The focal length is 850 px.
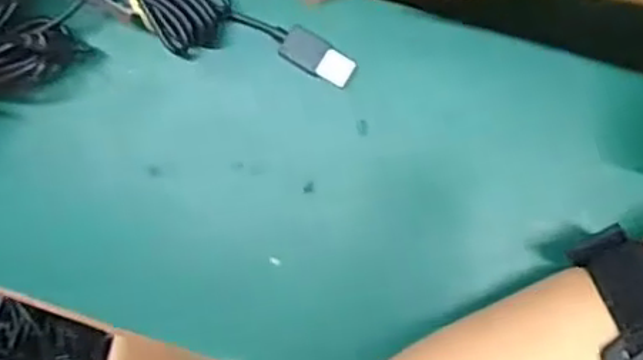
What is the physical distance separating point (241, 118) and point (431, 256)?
3.82 inches

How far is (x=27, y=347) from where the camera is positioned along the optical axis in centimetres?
46.1

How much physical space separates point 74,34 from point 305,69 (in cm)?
10.2

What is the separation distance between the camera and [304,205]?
1.145 ft

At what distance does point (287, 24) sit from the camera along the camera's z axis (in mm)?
350

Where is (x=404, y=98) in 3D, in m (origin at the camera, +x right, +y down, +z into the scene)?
(0.034, -0.034, 0.348)

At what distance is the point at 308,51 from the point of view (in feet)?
1.143

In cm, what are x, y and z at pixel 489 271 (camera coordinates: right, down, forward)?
(6.8, 3.7, 35.1)

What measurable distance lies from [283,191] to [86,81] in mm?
100

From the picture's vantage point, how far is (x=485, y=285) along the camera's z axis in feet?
1.151

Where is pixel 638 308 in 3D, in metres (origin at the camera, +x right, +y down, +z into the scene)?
(0.102, 0.041, 0.281)

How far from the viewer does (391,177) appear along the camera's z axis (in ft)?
1.146

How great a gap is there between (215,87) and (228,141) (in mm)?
24

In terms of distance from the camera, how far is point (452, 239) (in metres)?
0.350

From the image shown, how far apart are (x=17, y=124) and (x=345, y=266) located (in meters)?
0.154

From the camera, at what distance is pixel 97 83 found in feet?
1.196

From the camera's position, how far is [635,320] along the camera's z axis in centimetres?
27.9

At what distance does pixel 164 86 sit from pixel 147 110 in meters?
0.013
